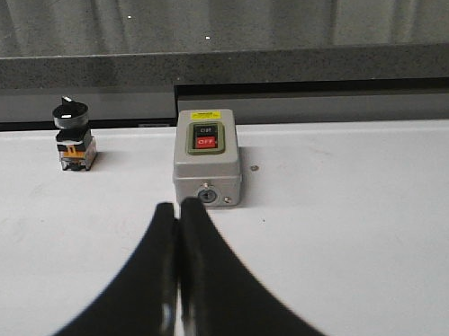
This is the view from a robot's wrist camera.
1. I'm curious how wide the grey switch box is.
Best guess: 5.7 centimetres.
